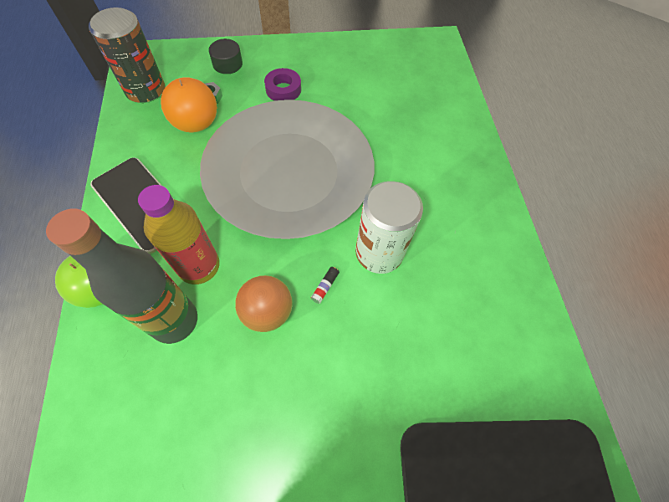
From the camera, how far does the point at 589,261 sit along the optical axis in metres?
1.454

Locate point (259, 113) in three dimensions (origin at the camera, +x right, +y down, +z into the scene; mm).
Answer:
(-118, -217, 630)

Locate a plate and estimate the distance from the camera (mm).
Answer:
(287,169), 600 mm

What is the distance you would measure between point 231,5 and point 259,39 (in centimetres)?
163.1

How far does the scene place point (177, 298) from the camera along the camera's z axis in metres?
0.428

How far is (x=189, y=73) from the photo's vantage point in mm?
692

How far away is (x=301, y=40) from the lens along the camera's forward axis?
0.739m

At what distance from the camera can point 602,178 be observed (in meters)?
1.626

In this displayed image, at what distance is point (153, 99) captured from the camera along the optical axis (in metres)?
0.653

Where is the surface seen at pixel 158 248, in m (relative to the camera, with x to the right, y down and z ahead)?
(-0.191, -0.002, 0.434)

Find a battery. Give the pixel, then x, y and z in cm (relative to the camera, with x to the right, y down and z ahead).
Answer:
[324,284], at (-1.2, 4.3, 50.8)

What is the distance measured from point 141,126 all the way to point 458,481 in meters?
0.655

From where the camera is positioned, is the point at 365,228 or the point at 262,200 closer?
the point at 365,228

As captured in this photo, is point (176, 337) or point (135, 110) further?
point (135, 110)

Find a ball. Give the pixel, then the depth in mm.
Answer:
(263, 304), 442 mm

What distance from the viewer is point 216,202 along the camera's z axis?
55.1cm

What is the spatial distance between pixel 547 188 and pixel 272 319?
1506 mm

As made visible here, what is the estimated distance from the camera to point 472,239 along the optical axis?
0.561 meters

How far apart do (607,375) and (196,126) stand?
1398 mm

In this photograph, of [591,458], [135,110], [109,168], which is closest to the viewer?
[591,458]
